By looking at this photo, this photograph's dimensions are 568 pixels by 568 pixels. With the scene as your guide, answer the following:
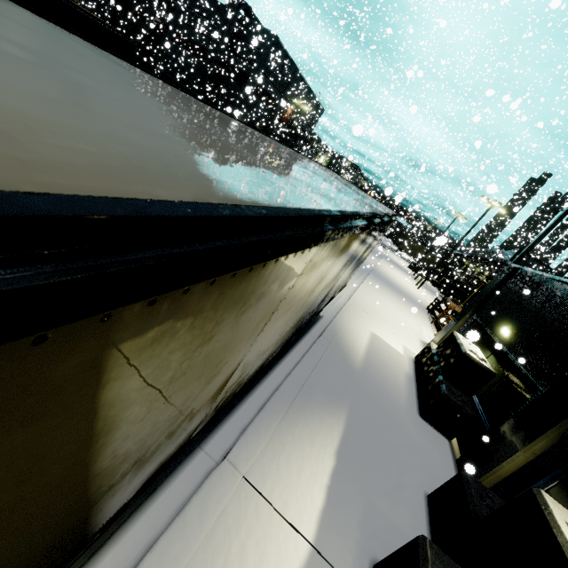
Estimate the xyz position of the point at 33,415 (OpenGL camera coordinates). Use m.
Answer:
(-0.55, -0.29, -0.62)

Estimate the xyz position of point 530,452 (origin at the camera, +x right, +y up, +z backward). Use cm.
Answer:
(474, -323, -546)

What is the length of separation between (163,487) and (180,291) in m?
3.74

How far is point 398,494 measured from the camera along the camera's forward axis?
16.4 feet

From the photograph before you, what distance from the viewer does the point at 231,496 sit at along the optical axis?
3.51 meters

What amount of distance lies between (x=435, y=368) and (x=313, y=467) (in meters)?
6.09

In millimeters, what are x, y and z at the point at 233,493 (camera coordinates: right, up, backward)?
(-628, -2616, -3555)

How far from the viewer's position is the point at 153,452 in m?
1.89

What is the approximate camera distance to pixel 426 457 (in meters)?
6.35

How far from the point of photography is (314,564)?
339cm

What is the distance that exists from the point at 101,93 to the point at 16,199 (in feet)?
3.69

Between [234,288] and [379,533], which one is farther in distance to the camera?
[379,533]

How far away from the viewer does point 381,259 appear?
3198 cm

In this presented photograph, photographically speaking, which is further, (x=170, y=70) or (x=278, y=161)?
(x=170, y=70)

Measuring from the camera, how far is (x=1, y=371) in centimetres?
48

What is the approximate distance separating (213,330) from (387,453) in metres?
6.00

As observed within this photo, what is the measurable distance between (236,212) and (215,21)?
5356 cm

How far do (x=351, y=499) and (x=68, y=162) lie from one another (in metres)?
5.43

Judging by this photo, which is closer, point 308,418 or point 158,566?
point 158,566

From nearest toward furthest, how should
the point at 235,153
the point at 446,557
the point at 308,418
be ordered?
the point at 235,153
the point at 446,557
the point at 308,418

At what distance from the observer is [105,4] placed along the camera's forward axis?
4566 centimetres

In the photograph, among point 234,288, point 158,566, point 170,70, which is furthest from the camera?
point 170,70

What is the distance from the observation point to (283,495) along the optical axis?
3.86 meters
